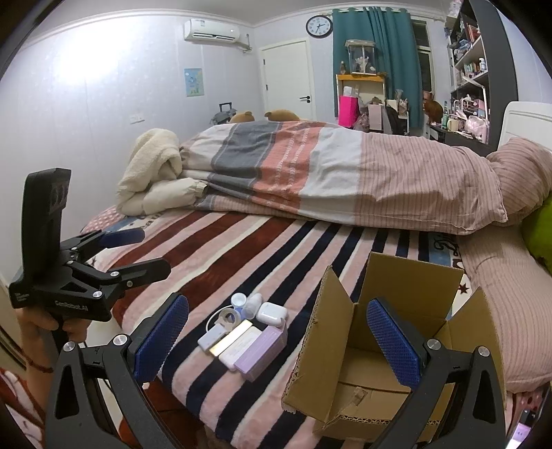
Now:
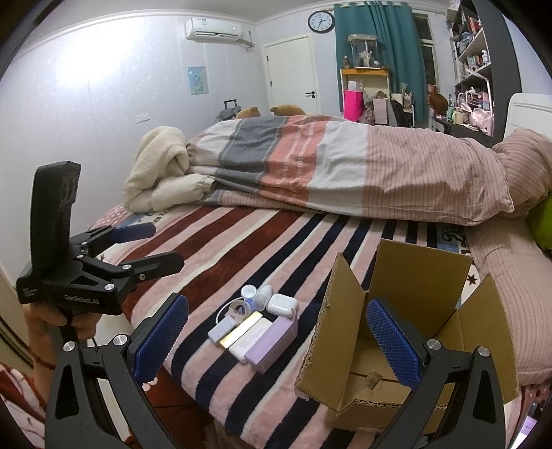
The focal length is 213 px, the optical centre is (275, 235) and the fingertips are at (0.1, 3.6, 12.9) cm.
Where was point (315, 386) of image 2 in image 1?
[302, 400]
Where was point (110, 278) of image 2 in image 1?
[98, 285]
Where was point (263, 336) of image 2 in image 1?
[253, 345]
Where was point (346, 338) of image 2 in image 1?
[335, 352]
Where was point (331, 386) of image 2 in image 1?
[318, 399]
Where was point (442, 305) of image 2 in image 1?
[431, 318]
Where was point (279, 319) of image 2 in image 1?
[268, 329]
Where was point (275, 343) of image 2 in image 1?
[264, 352]
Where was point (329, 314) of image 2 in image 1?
[316, 329]
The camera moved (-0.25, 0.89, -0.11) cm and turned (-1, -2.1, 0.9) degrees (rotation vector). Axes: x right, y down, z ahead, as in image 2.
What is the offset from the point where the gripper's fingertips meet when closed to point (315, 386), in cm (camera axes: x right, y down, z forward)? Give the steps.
Same point in image 1: (302, 400)
Lens distortion: too large to triangulate
Depth by eye ≈ 11.6 cm
Right of the camera ≈ 2.8 cm
Down from the camera ≈ 10.2 cm
From the fingertips = (right, down, depth) − fingertips = (2.8, 10.2, 11.6) − (0.1, 3.6, 12.9) = (2.7, 6.6, -1.3) cm
Between the fingers? no
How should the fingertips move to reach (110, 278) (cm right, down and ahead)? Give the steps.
Same point in image 1: (98, 285)
Lens distortion: too large to triangulate
Depth by eye ≈ 11.2 cm
Right of the camera ≈ -11.4 cm
Down from the camera ≈ 3.0 cm
From the fingertips = (right, down, depth) − fingertips = (-11.4, 3.0, 11.2) − (0.1, 3.6, 12.9) = (-11.5, -0.6, -1.7) cm
Between the fingers? no
